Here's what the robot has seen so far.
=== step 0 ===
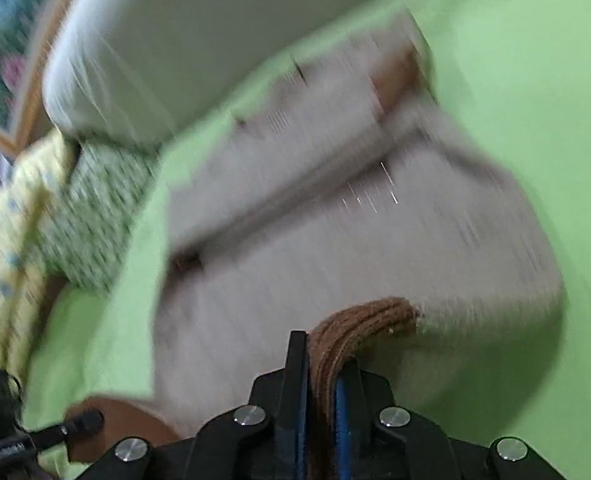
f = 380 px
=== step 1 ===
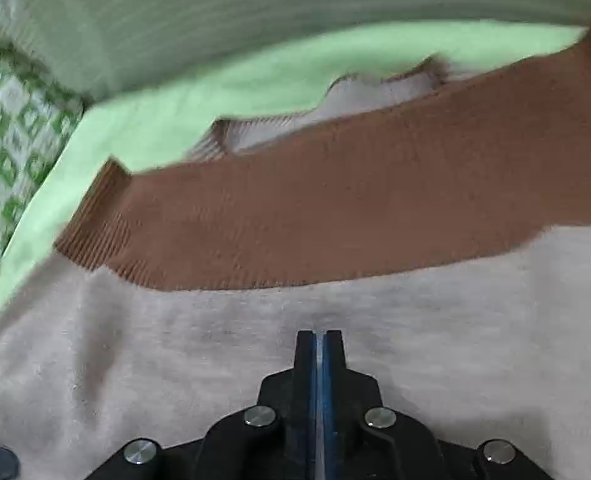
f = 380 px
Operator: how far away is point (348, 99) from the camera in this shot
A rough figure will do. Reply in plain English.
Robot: Relative to the camera, point (348, 99) sits at a depth of 19 centimetres.
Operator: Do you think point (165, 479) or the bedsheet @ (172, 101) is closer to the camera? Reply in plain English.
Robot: Of point (165, 479) and the bedsheet @ (172, 101), the one in front from the camera's view is point (165, 479).
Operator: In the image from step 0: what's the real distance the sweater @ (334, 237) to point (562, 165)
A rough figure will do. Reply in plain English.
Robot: The segment joining the sweater @ (334, 237) and point (562, 165) has a length of 20 centimetres.
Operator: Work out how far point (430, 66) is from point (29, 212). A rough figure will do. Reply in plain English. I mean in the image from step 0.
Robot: Measured point to point, point (430, 66) and point (29, 212) are 81 centimetres apart.
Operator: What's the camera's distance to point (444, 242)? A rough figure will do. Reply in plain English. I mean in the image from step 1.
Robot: The image puts point (444, 242) at a depth of 13 centimetres.
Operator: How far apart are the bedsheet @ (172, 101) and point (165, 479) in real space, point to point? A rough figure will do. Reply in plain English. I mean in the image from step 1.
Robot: Taking depth into account, the bedsheet @ (172, 101) and point (165, 479) are 29 centimetres apart.
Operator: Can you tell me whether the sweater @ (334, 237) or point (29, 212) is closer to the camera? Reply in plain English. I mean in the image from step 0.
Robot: In the comparison between the sweater @ (334, 237) and point (29, 212), the closer to the camera is the sweater @ (334, 237).
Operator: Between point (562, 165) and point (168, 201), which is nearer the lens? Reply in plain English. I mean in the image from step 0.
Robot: Between point (168, 201) and point (562, 165), the one more in the foreground is point (562, 165).
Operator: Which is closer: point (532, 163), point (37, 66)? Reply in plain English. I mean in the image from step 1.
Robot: The nearer to the camera, of point (532, 163) and point (37, 66), is point (532, 163).
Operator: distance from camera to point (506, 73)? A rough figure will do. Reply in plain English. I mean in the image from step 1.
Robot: As far as I can tell, point (506, 73) is 14 centimetres from the camera.
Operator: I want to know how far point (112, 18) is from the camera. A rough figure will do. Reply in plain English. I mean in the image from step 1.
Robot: Seen from the camera, point (112, 18) lies at a depth of 26 centimetres.
